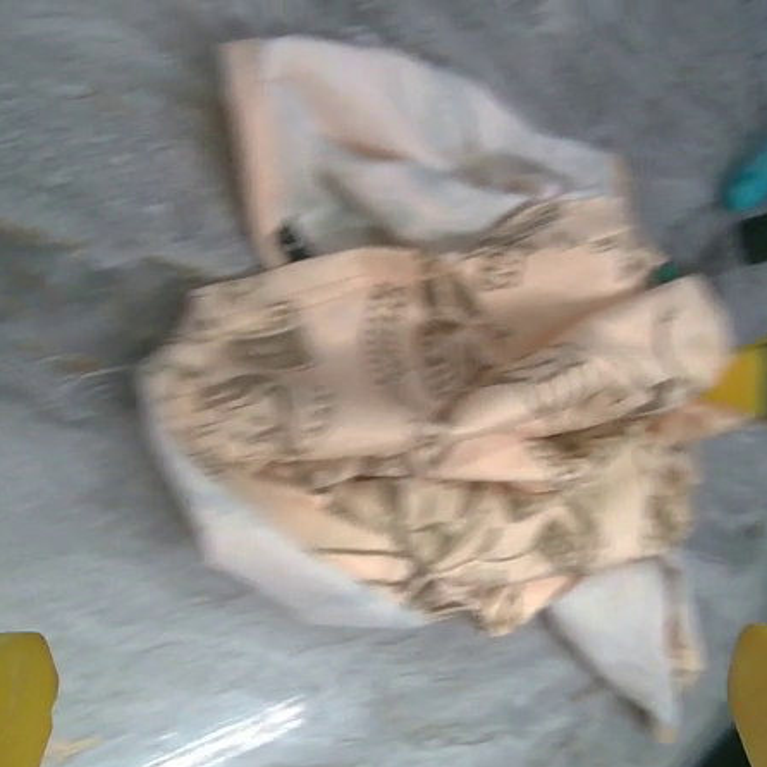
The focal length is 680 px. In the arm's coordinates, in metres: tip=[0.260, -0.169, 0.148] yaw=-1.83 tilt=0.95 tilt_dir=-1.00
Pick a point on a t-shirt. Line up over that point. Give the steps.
T-shirt: at (439, 430)
Going straight down, the gripper lands at: (64, 607)
Offset right in the image: about 0.109 m
Offset up in the image: about 0.058 m
Image right, in the arm's axes = (cos(yaw), sin(yaw)) = (cos(-1.83), sin(-1.83)) = (-0.256, -0.967)
Image up, in the arm's axes = (-sin(yaw), cos(yaw)) = (0.967, -0.256)
Move = offset right * image right + offset up * image up = 0.109 * (-0.256, -0.967) + 0.058 * (0.967, -0.256) = (0.028, -0.120) m
Target = tip + move = (0.260, -0.169) + (0.028, -0.120) = (0.288, -0.289) m
Distance to move = sqrt(0.028^2 + (-0.120)^2) = 0.123 m
Lined up before moving (within 0.02 m)? 0.123 >= 0.02, so no
